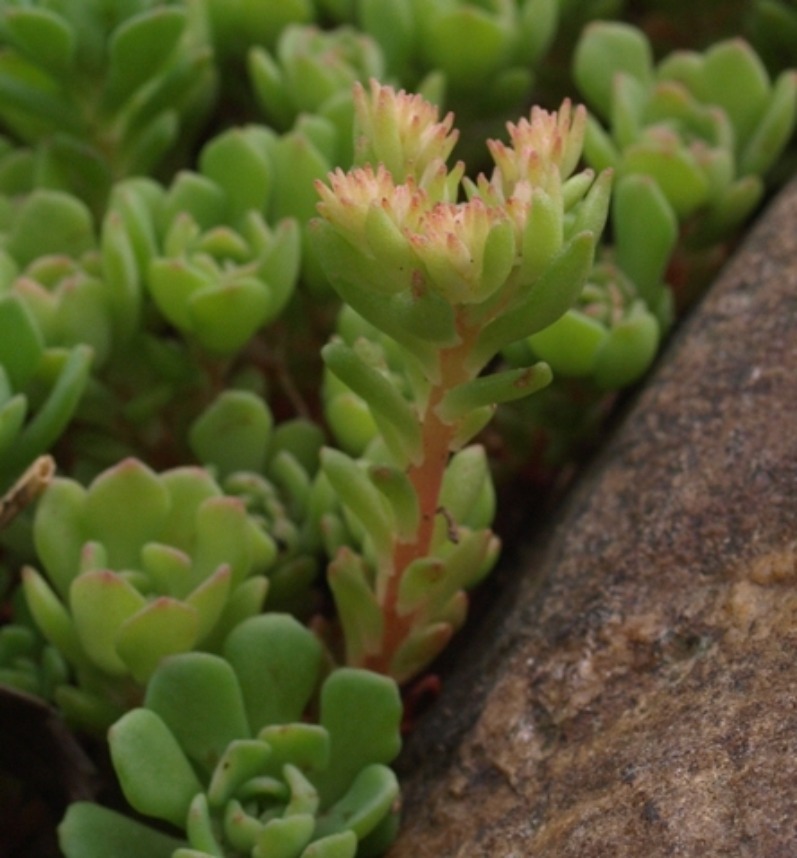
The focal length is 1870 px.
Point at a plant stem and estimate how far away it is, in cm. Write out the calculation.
Location: (426, 503)
Endpoints: (379, 672), (462, 331)
Size in the image = sqrt((462 - 379)^2 + (672 - 331)^2) = 351 px
Physical size: about 3.8 cm
Distance from the camera = focal length * physical size / size in the image = 1870 * 3.8 / 351 = 20.2 cm
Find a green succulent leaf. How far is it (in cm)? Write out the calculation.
Location: (539, 300)
Endpoints: (472, 367), (595, 245)
Size in the image = sqrt((595 - 472)^2 + (367 - 245)^2) = 173 px
Physical size: about 1.7 cm
Distance from the camera = focal length * physical size / size in the image = 1870 * 1.7 / 173 = 18.4 cm
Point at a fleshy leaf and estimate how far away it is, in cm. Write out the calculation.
Location: (358, 727)
Endpoints: (327, 806), (370, 672)
Size in the image = sqrt((370 - 327)^2 + (806 - 672)^2) = 141 px
Physical size: about 1.5 cm
Distance from the camera = focal length * physical size / size in the image = 1870 * 1.5 / 141 = 19.9 cm
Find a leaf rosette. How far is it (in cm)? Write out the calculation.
Location: (139, 577)
Endpoints: (56, 697), (221, 490)
Size in the image = sqrt((221 - 56)^2 + (697 - 490)^2) = 265 px
Physical size: about 3.0 cm
Distance from the camera = focal length * physical size / size in the image = 1870 * 3.0 / 265 = 21.2 cm
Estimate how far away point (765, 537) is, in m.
0.21
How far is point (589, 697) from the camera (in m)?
0.20
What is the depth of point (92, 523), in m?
0.22
